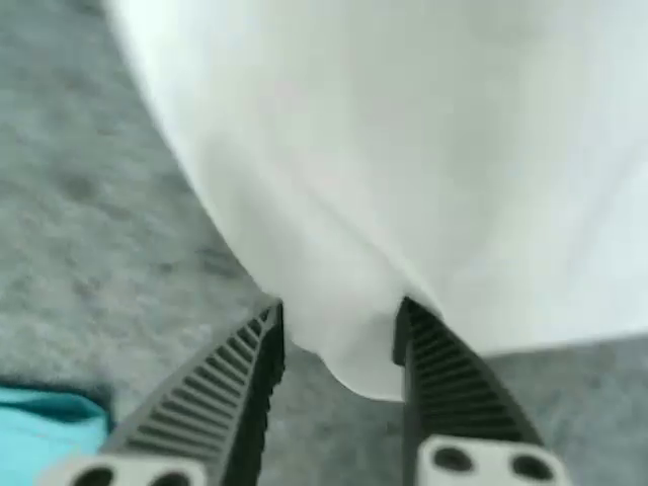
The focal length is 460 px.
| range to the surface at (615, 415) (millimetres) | 177 |
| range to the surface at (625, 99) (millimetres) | 124 |
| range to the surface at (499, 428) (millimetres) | 82 |
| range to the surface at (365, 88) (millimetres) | 119 |
